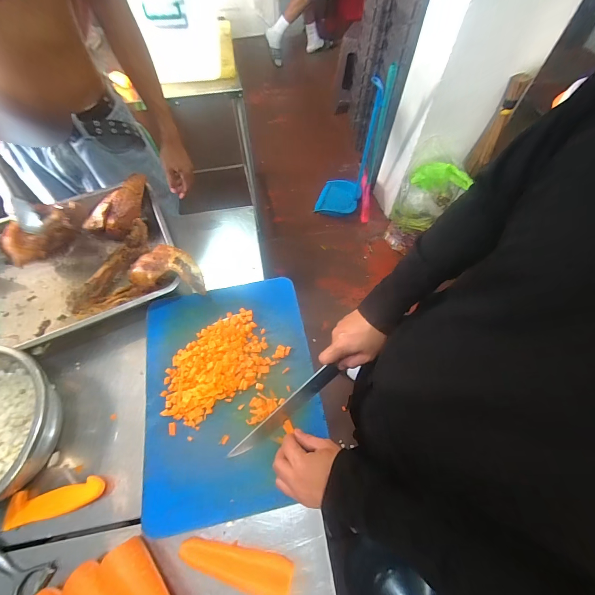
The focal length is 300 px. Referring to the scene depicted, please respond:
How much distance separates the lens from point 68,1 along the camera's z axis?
552 millimetres

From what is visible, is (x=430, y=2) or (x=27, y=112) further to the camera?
(x=430, y=2)

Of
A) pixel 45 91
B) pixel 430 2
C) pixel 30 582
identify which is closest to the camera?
pixel 30 582

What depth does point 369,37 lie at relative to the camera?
5.115 ft

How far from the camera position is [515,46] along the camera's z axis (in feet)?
3.705

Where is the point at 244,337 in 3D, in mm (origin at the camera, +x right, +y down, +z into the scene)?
(-101, 77, 564)

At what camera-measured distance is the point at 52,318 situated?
0.603 metres

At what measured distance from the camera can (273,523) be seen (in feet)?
1.479

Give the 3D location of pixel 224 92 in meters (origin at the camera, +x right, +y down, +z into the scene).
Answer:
(-0.262, -0.736, 1.061)

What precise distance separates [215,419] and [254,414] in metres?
0.067

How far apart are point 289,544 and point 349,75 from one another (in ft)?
7.594

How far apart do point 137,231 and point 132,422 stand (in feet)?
1.241

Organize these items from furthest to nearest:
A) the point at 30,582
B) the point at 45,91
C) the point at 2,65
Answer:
the point at 45,91
the point at 2,65
the point at 30,582

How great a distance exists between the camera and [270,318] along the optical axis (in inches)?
23.12

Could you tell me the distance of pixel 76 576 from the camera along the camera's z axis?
0.395 meters

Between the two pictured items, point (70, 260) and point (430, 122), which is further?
point (430, 122)

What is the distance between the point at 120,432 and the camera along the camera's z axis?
1.666 feet

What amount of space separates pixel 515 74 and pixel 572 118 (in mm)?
344

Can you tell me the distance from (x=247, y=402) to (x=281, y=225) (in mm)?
1377

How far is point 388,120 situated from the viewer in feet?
4.643

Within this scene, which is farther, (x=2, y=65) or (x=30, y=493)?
(x=2, y=65)

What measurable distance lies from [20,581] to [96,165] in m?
0.810

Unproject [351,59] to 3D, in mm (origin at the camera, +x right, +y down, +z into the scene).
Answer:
(335, -1461, 1818)
